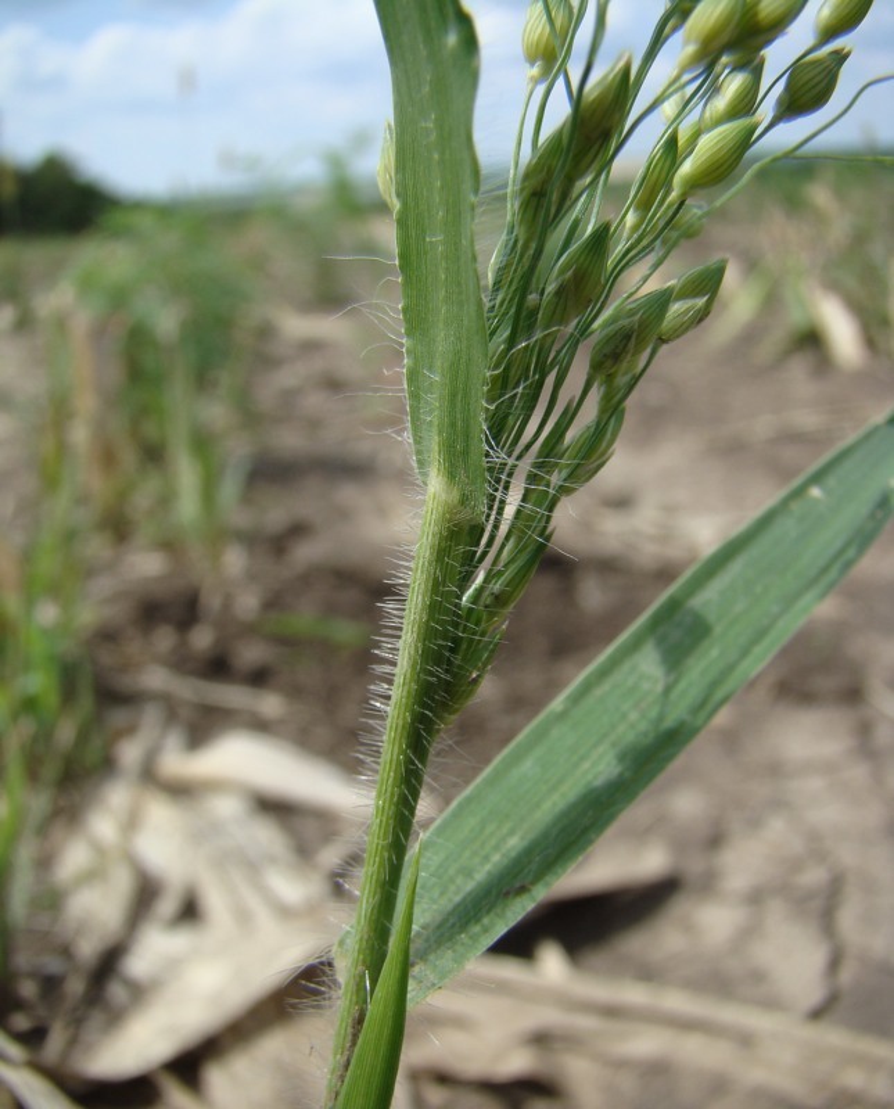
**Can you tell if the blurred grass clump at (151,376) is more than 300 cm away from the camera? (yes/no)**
no

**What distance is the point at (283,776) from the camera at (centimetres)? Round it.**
about 92 cm

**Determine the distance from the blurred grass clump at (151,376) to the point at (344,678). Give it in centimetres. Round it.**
about 51 cm

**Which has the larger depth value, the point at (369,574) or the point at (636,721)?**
the point at (369,574)

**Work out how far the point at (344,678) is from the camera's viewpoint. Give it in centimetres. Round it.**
about 108 cm

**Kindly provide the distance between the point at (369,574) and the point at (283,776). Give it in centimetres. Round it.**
about 34 cm

